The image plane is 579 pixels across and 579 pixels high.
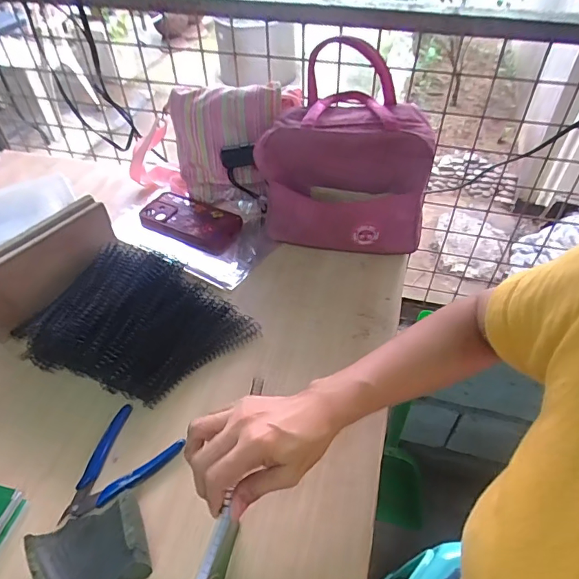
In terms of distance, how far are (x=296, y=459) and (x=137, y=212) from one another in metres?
0.597

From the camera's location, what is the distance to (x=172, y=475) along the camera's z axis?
45.5 cm

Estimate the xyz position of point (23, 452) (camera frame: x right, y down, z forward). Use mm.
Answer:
(-296, 181, 495)

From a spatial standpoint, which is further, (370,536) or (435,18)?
(435,18)

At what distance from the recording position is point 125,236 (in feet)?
2.681

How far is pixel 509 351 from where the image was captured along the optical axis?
12.79 inches

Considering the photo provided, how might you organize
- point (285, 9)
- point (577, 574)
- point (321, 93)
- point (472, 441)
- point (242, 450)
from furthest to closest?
point (472, 441) > point (321, 93) > point (285, 9) > point (242, 450) > point (577, 574)

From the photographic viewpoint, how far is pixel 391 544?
129.7cm

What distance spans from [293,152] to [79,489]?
19.72 inches

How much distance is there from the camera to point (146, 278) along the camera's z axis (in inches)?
23.52

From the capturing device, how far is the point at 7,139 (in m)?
1.045

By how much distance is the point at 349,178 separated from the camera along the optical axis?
67.7cm

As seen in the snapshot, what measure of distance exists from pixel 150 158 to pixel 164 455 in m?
0.678

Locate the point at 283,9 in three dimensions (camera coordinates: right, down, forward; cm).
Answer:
(-0.9, -41.2, 65.7)

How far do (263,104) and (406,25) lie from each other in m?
0.241

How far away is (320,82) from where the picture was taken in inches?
32.48

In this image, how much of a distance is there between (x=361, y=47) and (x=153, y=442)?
558mm

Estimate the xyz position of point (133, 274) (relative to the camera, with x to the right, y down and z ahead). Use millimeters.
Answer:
(-209, -21, 597)

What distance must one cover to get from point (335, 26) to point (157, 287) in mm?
507

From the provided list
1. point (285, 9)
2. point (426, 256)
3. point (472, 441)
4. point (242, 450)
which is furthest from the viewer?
point (472, 441)

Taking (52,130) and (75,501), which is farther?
(52,130)

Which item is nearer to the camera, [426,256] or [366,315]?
[366,315]

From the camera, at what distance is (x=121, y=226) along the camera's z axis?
816 millimetres
